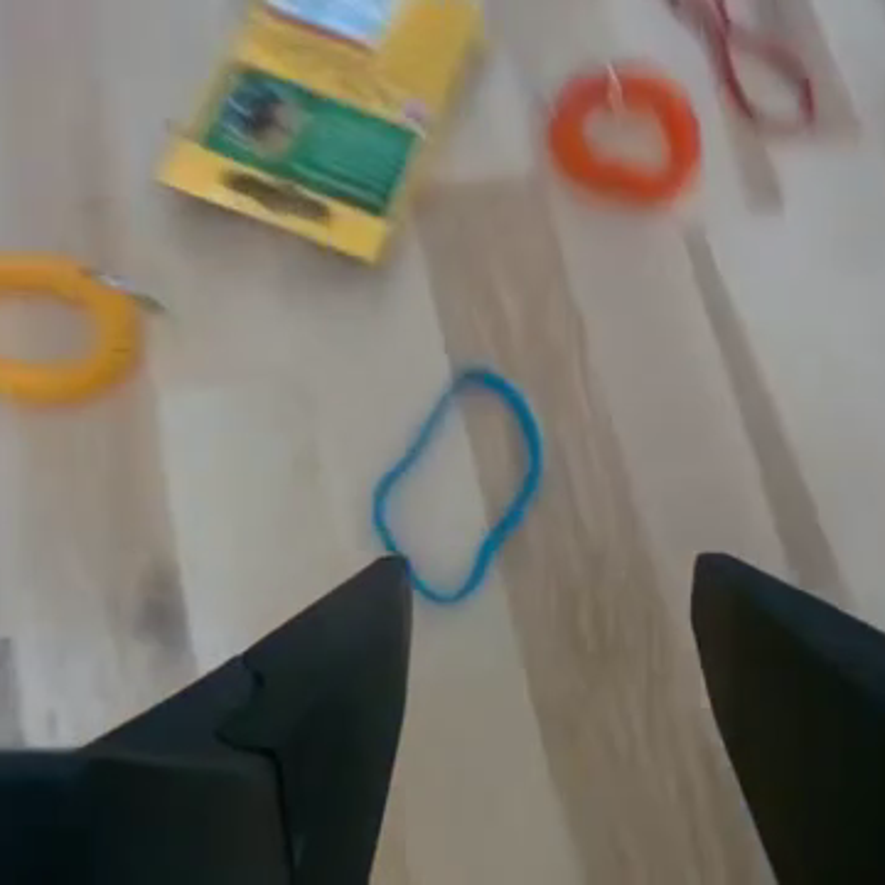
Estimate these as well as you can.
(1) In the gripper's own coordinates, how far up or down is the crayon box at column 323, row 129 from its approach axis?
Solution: 6 cm up
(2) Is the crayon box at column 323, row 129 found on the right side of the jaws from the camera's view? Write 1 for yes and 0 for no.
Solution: 0
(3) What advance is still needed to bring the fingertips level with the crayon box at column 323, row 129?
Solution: 17 cm
